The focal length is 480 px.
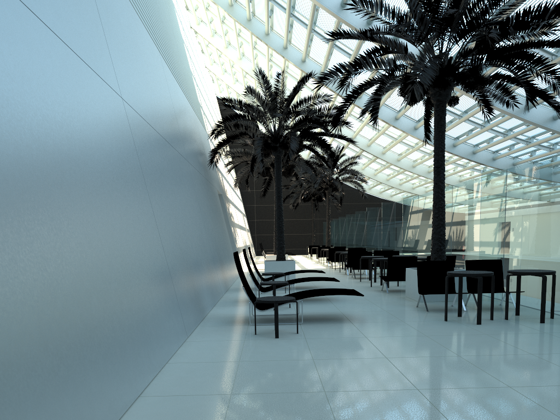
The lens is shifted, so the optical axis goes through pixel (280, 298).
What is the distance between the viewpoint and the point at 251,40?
2248cm

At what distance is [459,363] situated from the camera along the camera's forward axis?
5.04 m

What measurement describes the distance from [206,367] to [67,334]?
2122 millimetres

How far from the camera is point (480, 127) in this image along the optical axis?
60.3 feet

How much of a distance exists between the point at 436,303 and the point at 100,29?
7388 millimetres

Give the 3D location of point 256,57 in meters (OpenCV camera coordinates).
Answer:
(-1.23, -12.76, 25.19)

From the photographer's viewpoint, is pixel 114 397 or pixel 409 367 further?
pixel 409 367

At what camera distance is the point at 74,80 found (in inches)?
177

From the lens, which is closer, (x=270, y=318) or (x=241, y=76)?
(x=270, y=318)

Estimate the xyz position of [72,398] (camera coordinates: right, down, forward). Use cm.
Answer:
(-129, 62, 297)

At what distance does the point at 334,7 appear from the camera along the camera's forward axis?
14.8 metres

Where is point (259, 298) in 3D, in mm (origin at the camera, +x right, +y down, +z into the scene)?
(-289, 2, 6724)

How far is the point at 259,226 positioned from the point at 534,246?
32.5m

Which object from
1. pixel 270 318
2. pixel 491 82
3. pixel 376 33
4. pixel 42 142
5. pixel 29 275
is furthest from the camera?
pixel 491 82

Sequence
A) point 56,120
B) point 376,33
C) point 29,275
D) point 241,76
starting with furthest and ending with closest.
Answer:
1. point 241,76
2. point 376,33
3. point 56,120
4. point 29,275

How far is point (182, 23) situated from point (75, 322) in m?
21.7

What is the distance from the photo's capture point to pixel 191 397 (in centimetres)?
410

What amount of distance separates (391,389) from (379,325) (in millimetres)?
3128

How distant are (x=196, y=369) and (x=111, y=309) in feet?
4.31

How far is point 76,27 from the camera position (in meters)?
4.97

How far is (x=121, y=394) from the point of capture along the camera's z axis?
3.76 m

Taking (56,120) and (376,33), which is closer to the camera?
(56,120)

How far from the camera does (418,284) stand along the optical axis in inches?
355
